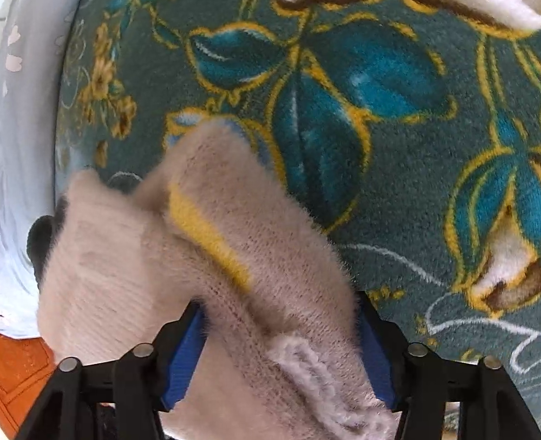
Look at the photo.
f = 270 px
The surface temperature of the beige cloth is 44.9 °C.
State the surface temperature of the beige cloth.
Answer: 44.9 °C
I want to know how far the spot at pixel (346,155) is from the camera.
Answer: 101 millimeters
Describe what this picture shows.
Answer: A gripper with two dark, blue-padded fingers is positioned around a bunched-up beige fuzzy cloth with a yellow stripe, lying on a dark teal fabric with a floral pattern.
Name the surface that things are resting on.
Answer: A dark teal floral fabric
